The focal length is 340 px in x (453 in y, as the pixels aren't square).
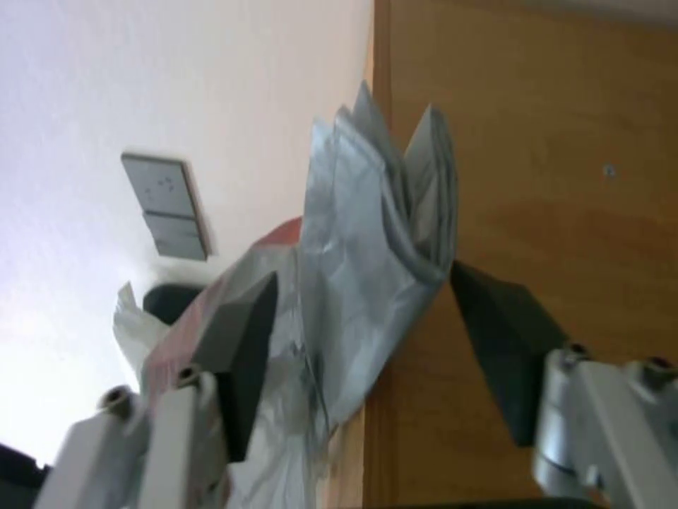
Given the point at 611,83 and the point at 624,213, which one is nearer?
the point at 624,213

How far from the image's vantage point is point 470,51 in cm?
27.5

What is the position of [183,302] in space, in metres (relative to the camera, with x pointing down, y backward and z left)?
(0.071, -0.679, 0.312)

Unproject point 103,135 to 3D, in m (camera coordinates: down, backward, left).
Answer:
(-0.121, -0.461, 0.321)

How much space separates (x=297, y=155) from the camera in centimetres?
46.1

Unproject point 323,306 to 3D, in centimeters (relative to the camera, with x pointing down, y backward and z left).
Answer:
(1.4, -12.8, 0.6)

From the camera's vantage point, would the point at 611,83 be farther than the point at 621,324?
Yes

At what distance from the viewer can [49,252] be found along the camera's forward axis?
641 mm

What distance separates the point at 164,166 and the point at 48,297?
0.500m

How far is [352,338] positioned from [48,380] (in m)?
1.345

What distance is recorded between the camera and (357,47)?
1.195ft

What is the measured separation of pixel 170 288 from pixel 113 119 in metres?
0.309

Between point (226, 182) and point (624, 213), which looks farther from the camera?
point (226, 182)

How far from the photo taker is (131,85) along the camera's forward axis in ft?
1.346

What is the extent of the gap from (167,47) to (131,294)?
40.3cm

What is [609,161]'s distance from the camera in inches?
9.07

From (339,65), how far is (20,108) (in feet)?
1.373

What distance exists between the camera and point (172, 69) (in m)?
0.394

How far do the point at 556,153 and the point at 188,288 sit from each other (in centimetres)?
64.9

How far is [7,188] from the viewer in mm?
538

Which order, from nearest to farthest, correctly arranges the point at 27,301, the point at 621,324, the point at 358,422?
1. the point at 358,422
2. the point at 621,324
3. the point at 27,301

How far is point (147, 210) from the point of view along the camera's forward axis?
545 millimetres

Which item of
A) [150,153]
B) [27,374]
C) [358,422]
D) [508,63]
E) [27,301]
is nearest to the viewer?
[358,422]
